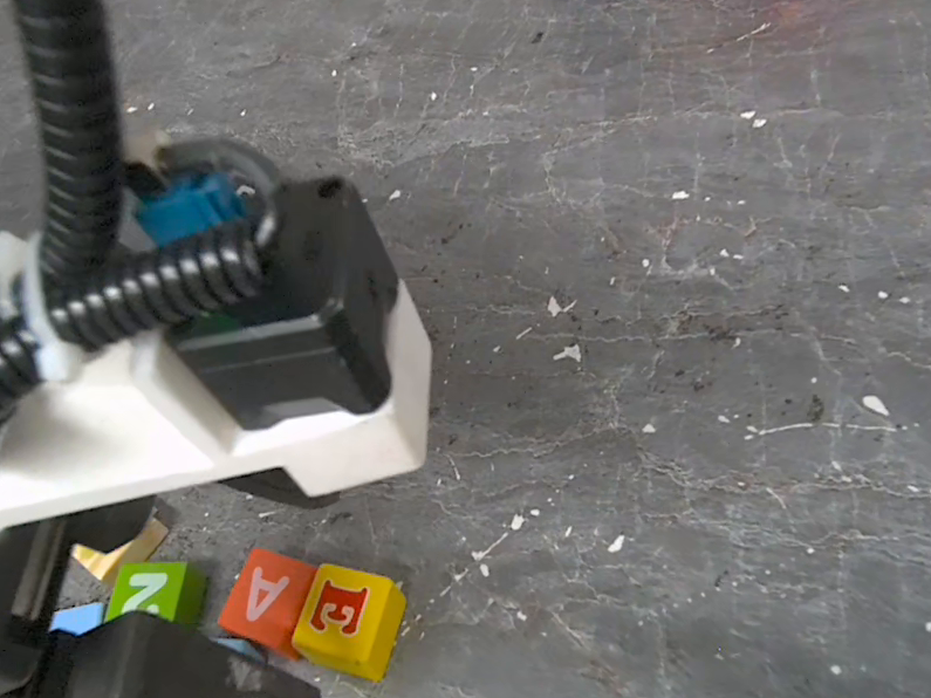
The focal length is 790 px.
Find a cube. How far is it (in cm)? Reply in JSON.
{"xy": [354, 610], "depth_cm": 26.7}
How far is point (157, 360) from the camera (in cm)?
12.0
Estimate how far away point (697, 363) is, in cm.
30.1
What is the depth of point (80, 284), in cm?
11.0
